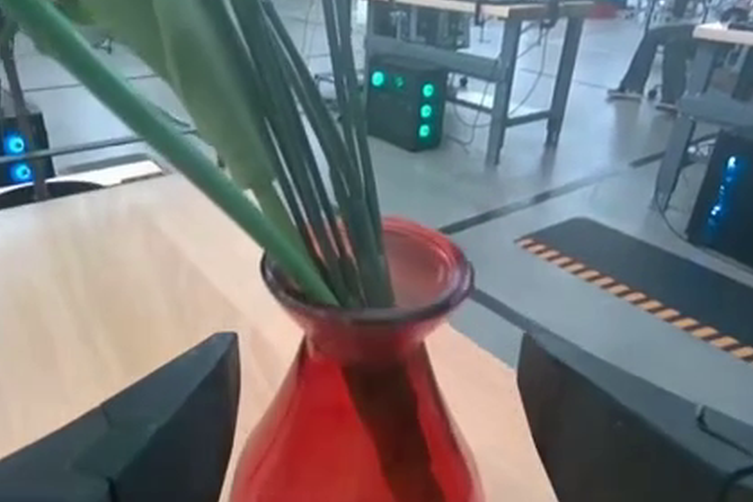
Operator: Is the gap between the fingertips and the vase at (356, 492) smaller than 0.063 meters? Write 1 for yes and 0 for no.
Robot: 1
